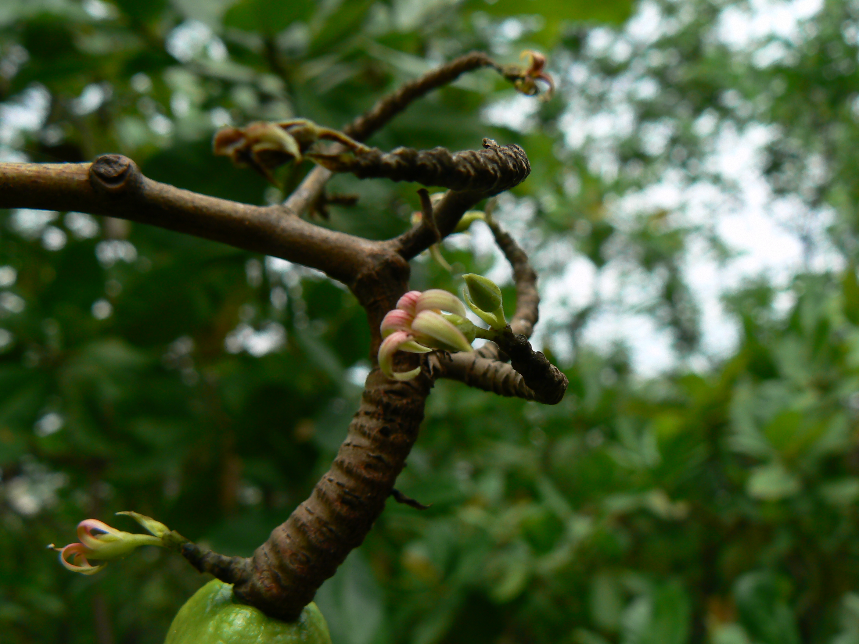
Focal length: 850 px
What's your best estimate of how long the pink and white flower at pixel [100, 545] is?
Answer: Based on the photo, the length of the pink and white flower at pixel [100, 545] is estimated at 1.2 cm.
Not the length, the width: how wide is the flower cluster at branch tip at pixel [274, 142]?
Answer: The true width of the flower cluster at branch tip at pixel [274, 142] is 0.8 cm.
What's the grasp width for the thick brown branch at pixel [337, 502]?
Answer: From the image, the width of the thick brown branch at pixel [337, 502] is estimated at 0.8 cm.
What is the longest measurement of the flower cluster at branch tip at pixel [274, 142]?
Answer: Based on the photo, the length of the flower cluster at branch tip at pixel [274, 142] is estimated at 2.0 cm.
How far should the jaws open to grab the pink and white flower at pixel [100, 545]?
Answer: The width across the pink and white flower at pixel [100, 545] works out to 0.5 cm.
